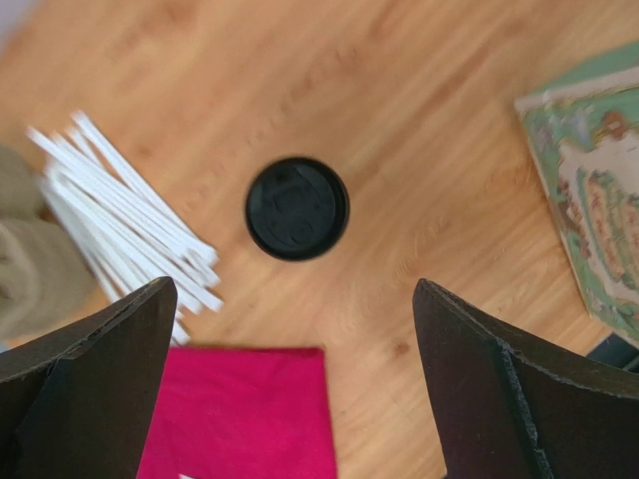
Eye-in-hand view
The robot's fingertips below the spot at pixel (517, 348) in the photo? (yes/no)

No.

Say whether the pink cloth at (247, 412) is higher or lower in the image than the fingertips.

In the image, the pink cloth at (247, 412) appears lower than the fingertips.

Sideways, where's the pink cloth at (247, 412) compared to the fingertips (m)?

Should be 0.049 meters left.

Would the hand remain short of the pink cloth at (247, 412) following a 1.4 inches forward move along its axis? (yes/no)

yes

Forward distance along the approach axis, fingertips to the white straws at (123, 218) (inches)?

About 9.9 inches.

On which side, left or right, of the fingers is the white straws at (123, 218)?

Pretty sure it's left.

